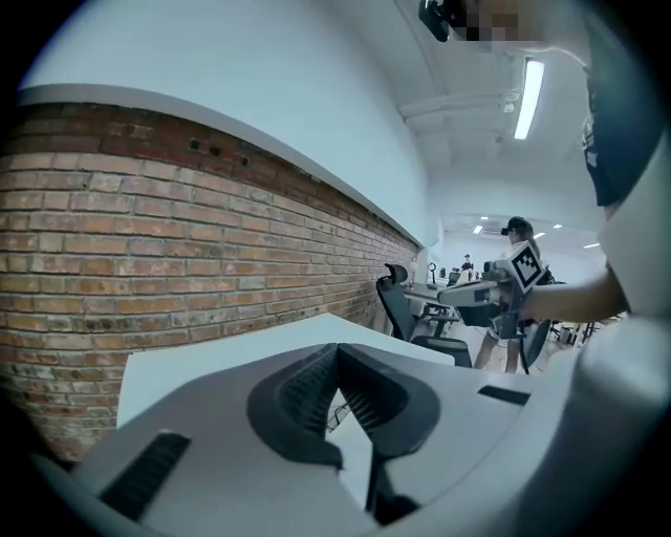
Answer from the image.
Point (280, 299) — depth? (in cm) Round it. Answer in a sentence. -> In camera coordinates, point (280, 299) has a depth of 70 cm.
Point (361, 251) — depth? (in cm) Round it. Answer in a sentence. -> In camera coordinates, point (361, 251) has a depth of 116 cm.
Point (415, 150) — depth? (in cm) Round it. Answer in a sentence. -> In camera coordinates, point (415, 150) has a depth of 165 cm.
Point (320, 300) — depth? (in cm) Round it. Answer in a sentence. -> In camera coordinates, point (320, 300) has a depth of 89 cm.
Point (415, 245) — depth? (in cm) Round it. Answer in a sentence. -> In camera coordinates, point (415, 245) has a depth of 241 cm.
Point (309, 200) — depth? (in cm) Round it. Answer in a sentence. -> In camera coordinates, point (309, 200) has a depth of 75 cm.
